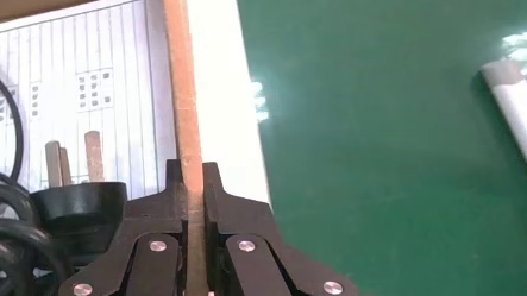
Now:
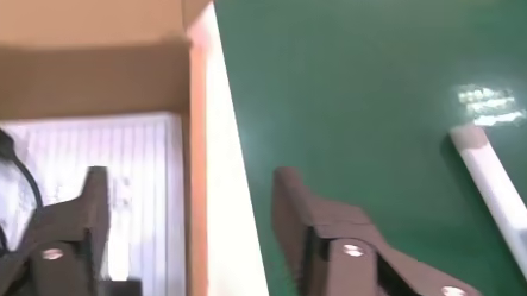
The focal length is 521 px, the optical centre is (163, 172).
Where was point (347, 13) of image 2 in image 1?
out of view
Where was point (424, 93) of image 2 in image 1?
[457, 28]
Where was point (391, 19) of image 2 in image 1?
out of view
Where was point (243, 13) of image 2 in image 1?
out of view
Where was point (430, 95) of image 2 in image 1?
[463, 30]
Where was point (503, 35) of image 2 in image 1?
out of view
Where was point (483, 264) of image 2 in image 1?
[511, 202]
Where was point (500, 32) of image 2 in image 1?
out of view
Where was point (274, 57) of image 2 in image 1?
out of view
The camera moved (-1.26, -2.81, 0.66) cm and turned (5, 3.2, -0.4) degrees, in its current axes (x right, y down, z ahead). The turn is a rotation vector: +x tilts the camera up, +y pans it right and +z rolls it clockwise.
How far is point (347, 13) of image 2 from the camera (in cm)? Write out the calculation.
Same point in image 1: out of view, so can't triangulate
Depth ≈ 112.9 cm
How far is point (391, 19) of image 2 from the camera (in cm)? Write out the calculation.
Same point in image 1: out of view, so can't triangulate
Depth ≈ 111.6 cm
